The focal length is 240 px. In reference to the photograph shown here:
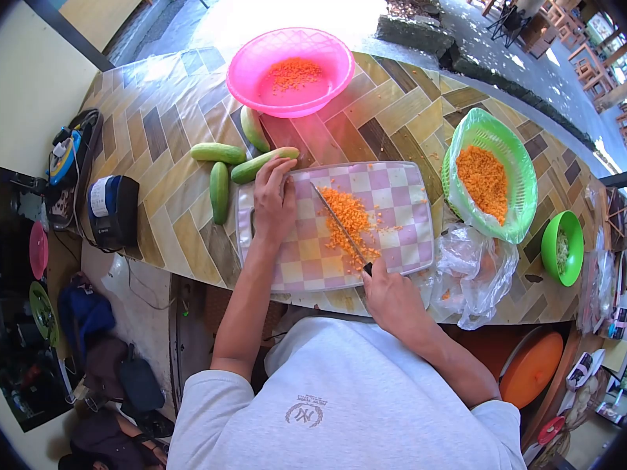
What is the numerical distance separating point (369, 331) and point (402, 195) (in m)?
0.255

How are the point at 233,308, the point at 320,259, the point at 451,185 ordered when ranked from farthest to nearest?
the point at 320,259 > the point at 233,308 > the point at 451,185

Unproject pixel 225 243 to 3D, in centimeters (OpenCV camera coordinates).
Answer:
(-16.9, 1.7, 44.0)

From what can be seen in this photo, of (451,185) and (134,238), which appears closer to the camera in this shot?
(451,185)

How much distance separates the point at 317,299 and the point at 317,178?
0.726ft

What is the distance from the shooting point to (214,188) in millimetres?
411

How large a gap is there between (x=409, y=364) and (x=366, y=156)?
1.229 feet

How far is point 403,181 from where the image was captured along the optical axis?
1.379 ft

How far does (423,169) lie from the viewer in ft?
1.468

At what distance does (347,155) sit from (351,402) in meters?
0.412

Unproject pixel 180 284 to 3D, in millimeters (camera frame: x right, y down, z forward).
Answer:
(-429, 162, 683)

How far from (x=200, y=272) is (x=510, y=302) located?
72.6 centimetres

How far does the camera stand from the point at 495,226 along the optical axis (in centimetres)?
31.0

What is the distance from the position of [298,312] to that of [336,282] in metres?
0.137

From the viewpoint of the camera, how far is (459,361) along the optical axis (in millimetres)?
261

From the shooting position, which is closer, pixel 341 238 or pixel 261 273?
pixel 261 273

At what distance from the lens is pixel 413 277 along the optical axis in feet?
1.414

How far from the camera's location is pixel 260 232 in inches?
15.22

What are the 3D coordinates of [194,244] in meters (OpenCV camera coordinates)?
(-0.238, 0.020, 0.443)

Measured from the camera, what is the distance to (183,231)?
44.6 centimetres

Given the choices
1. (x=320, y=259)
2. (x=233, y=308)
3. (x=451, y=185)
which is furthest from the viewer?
(x=320, y=259)

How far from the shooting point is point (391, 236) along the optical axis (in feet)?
1.380

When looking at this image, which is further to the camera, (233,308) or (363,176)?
(363,176)
